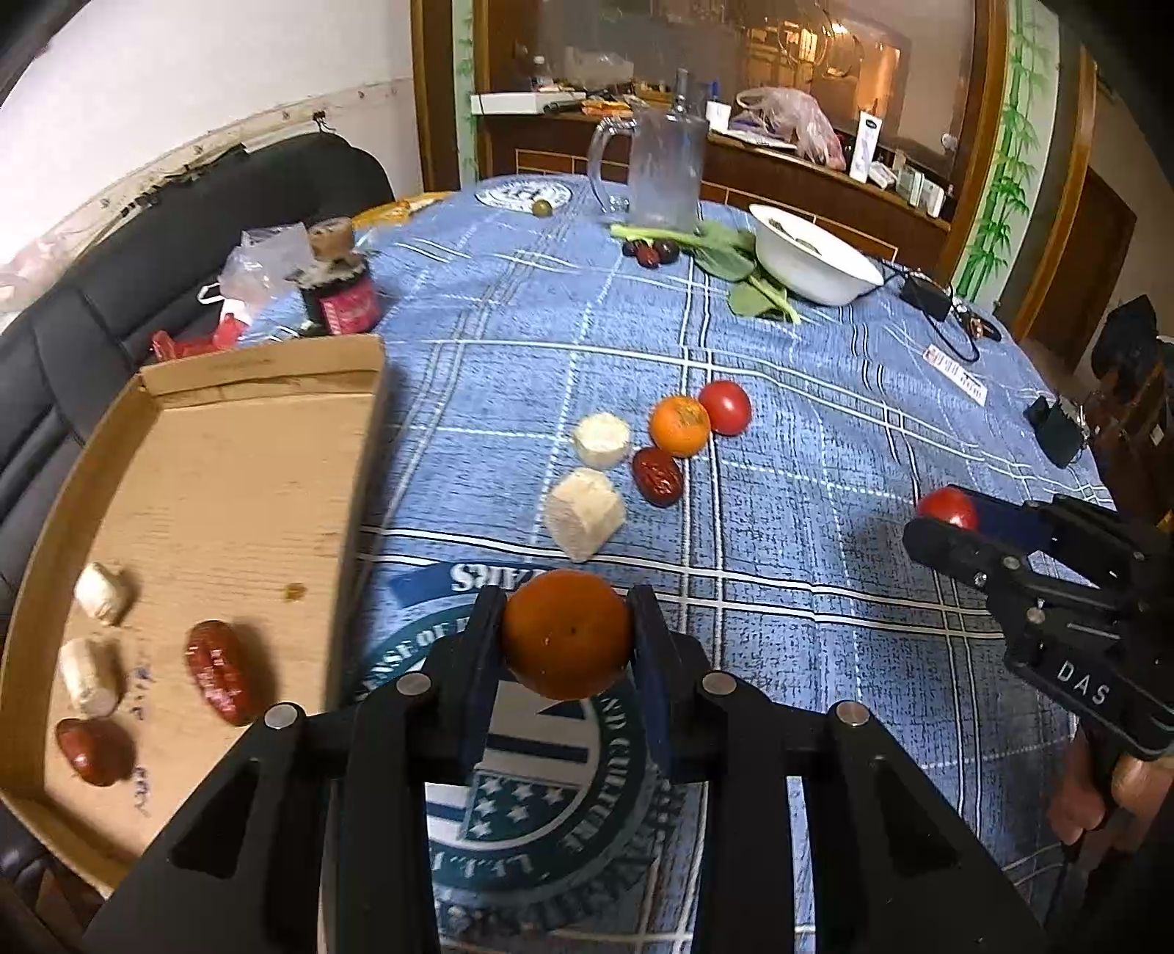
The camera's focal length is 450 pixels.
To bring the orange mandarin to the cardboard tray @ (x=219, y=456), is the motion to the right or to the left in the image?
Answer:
Left.
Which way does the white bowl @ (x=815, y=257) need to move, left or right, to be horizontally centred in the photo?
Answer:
Left.
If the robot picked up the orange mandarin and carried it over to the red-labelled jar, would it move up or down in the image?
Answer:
Up.
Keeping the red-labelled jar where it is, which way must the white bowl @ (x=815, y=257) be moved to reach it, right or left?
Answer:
Left.
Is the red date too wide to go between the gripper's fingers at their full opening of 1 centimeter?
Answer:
Yep.
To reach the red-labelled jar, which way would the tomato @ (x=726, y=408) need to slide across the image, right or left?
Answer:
Left.
